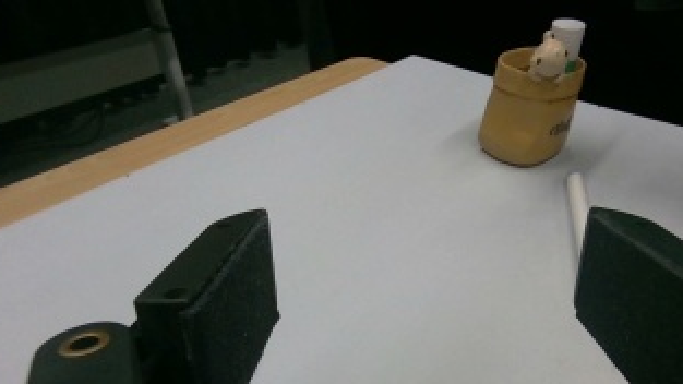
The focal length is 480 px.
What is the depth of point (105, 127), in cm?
193.8
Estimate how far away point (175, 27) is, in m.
2.10
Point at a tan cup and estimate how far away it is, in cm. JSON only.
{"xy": [529, 114], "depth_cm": 38.1}
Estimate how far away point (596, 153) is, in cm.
43.1
